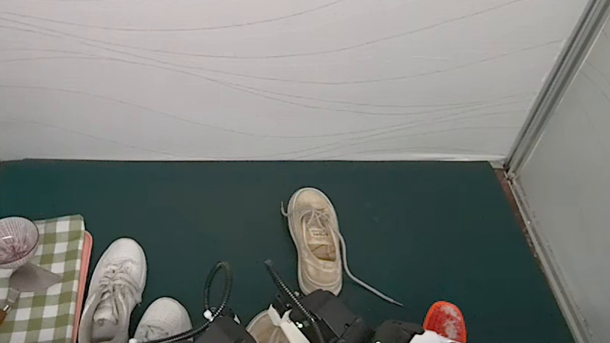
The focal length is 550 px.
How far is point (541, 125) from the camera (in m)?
1.147
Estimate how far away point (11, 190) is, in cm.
118.6
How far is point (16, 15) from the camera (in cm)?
98.7
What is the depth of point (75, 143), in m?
1.231
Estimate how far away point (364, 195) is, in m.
1.156
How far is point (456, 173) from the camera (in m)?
1.242
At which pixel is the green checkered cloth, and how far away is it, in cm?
(41, 326), 97.6 cm
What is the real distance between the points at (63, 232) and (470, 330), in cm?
79.1
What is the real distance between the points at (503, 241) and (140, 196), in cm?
75.1
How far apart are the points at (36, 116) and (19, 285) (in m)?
0.376
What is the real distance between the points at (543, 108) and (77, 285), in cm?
99.7
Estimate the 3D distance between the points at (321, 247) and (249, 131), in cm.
30.2
